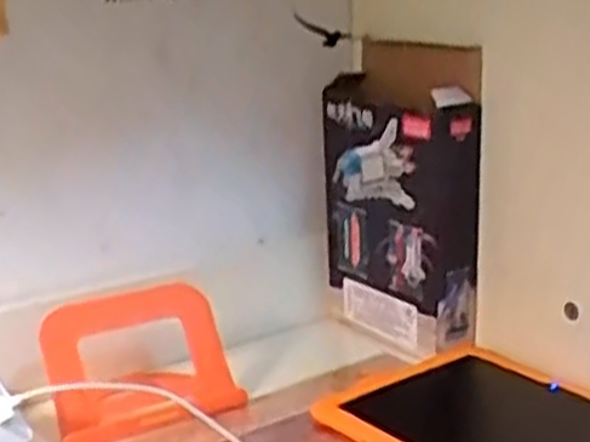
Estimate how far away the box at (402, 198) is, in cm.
83.6
